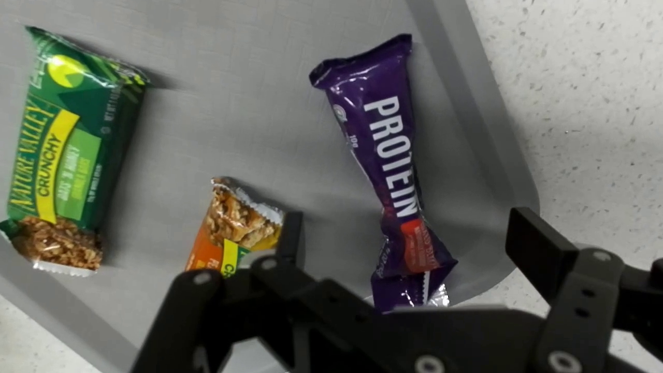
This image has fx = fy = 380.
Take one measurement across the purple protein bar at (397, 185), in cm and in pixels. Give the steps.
True span ~ 13.0 cm
Edges: (359, 55), (429, 296)
Apparent span = sqrt((429 - 359)**2 + (296 - 55)**2) = 251 px
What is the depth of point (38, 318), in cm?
24.0
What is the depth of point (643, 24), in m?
0.18
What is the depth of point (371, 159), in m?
0.18
